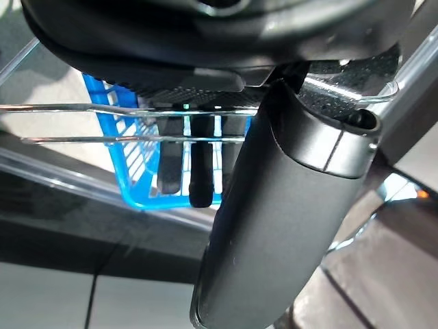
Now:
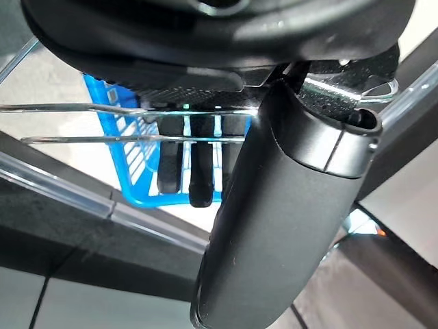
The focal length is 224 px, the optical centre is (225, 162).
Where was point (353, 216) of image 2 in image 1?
[388, 182]
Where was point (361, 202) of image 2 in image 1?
[395, 165]
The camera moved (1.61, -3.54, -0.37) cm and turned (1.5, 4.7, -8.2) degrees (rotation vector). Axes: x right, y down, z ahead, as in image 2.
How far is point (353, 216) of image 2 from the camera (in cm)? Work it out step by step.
Same point in image 1: (388, 182)
Lens distortion: small
With the camera's turn undone = (388, 182) rotated by (-1.5, -4.7, 8.2) degrees = (357, 207)
Parallax in y = 207 - 216 = -9 px, too small to triangulate
Depth ≈ 103.1 cm
